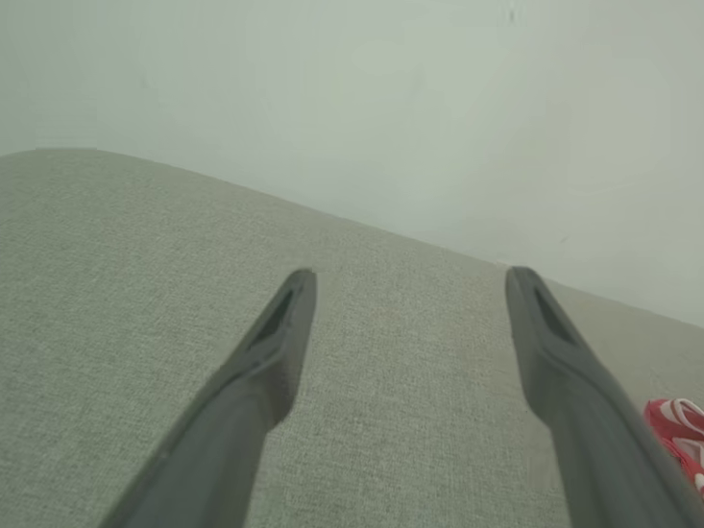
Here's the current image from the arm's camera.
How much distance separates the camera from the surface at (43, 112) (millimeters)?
636 millimeters
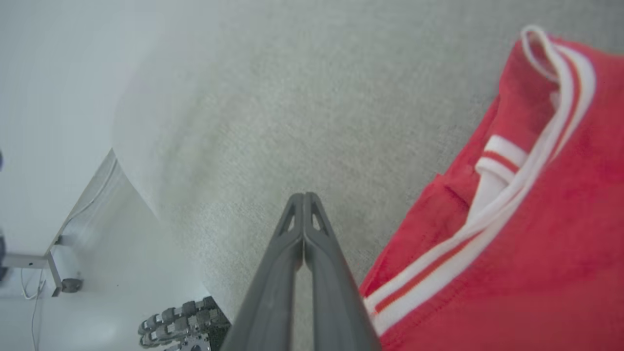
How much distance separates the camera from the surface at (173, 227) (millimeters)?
232 millimeters
